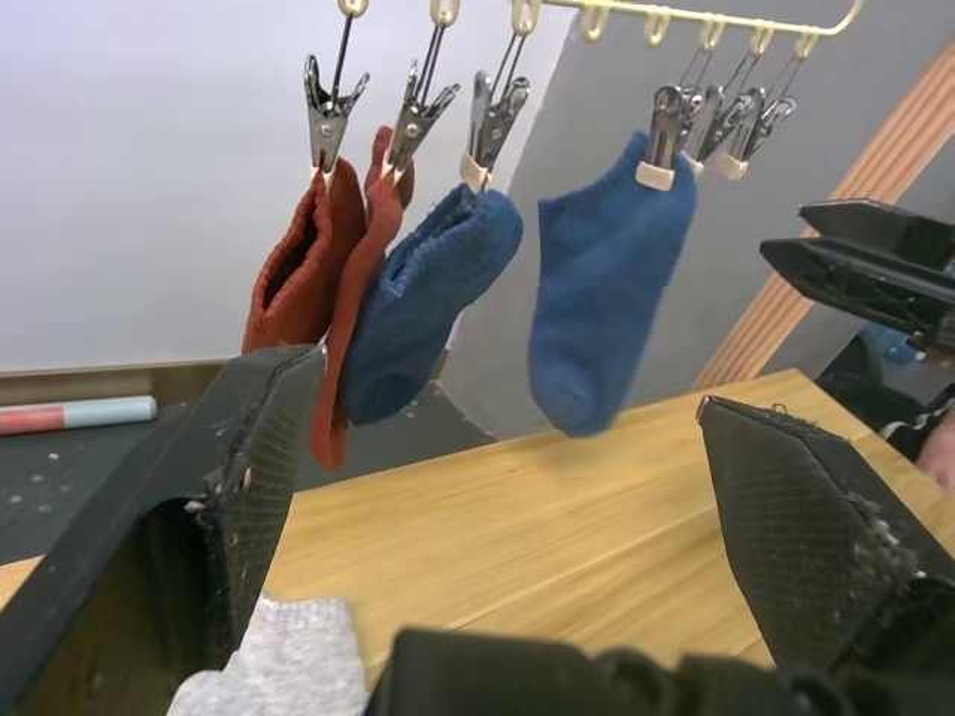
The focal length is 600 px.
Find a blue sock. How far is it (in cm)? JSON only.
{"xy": [612, 234], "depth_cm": 31.4}
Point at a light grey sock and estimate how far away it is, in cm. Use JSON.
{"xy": [296, 664], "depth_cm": 27.3}
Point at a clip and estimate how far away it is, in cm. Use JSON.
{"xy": [330, 111], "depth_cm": 22.0}
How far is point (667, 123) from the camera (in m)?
0.271
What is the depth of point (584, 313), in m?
0.341
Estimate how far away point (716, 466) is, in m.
0.102
